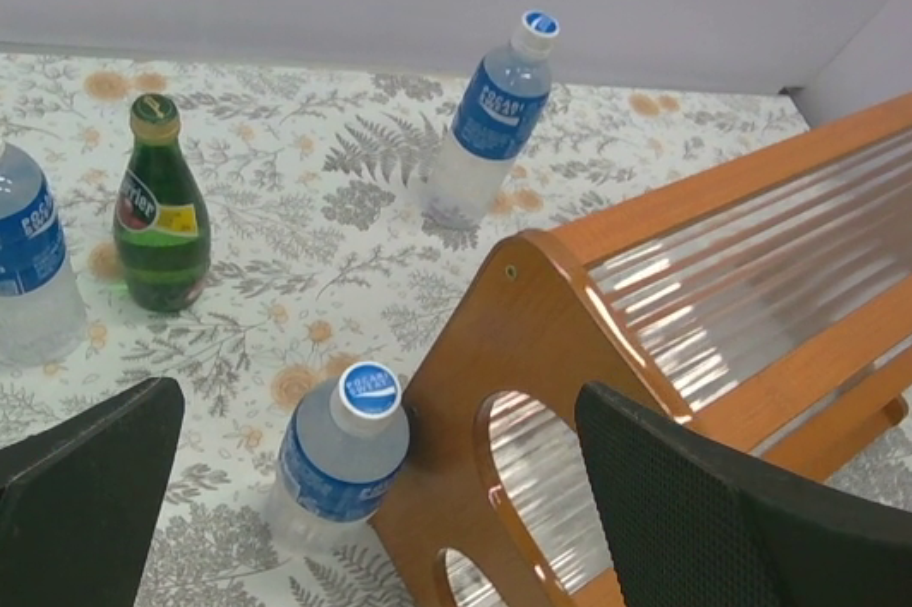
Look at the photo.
Which way to the blue label at (494, 119) from the tool tip, left or right?
From what I can see, right.
How far does the green bottle at (160, 225) sit to either side of the jaws (cm)?
Estimate: 14.4 cm left.
What depth does the camera see the blue label at (494, 119) at (cm)?
It's about 52.9 cm away.
How far in front of the tool tip does the green bottle at (160, 225) sit along the tool axis, ignoring sideways offset (cm)?
That'd be 24.1 cm.
